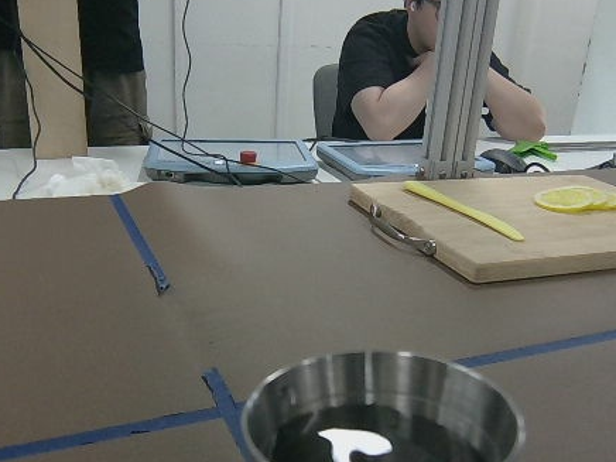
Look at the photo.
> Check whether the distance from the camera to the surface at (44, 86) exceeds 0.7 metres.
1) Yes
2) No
1)
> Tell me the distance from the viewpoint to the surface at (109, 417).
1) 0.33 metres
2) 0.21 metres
1)
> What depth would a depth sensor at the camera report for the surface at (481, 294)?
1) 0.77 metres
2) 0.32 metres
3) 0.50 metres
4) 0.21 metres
3)
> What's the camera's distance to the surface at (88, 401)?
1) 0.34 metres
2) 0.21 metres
1)
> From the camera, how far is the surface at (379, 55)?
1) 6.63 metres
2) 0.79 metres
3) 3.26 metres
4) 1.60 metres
4)
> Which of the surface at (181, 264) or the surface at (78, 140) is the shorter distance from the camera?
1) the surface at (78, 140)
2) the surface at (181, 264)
2)
